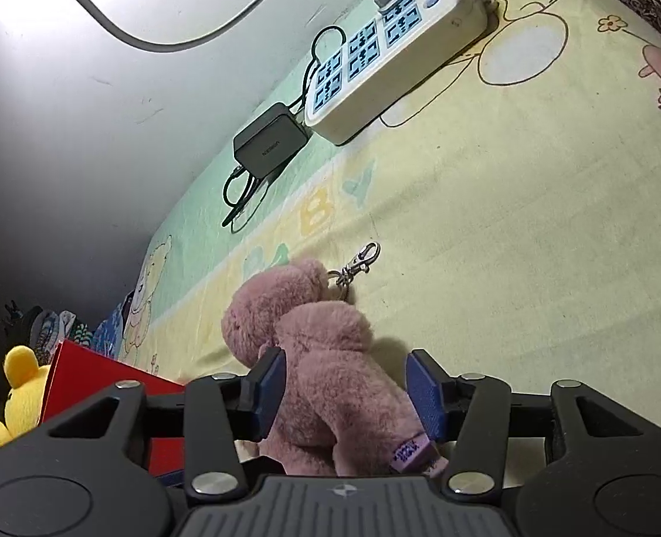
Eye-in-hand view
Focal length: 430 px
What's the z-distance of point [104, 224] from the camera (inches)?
31.2
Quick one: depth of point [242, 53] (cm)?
53.4
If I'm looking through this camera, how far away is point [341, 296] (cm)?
25.9
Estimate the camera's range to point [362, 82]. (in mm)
291
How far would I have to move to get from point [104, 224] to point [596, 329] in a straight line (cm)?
86.2
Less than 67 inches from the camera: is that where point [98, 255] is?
Yes
